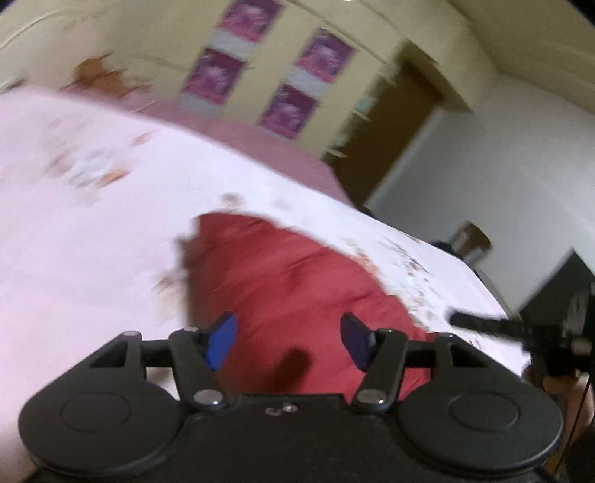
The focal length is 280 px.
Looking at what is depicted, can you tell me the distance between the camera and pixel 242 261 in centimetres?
19.9

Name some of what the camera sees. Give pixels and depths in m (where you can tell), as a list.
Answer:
- dark cabinet (558, 286)
- pink flowered bedspread (93, 230): 0.205 m
- brown door (383, 145): 3.288 m
- red quilted jacket (298, 282)
- chair (470, 238): 2.374 m

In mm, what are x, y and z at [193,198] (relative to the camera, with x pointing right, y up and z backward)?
(-126, 71, -335)

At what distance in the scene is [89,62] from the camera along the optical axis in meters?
0.96

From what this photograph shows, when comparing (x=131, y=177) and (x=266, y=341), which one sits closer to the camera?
(x=266, y=341)

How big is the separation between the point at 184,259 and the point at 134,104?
1.59 meters

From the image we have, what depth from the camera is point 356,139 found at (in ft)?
10.37

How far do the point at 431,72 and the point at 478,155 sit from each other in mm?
1125

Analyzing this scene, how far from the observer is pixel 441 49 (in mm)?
2006

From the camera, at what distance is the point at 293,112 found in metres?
2.36

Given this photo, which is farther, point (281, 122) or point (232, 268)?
point (281, 122)

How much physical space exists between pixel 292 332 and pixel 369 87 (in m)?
2.82

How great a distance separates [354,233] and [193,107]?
2237 millimetres

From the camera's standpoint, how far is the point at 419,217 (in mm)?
3107

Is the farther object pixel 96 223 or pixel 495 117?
pixel 495 117

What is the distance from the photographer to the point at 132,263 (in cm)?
20.9

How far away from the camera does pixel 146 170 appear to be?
318 millimetres

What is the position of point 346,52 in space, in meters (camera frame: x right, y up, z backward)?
(0.500, 1.840, -2.018)
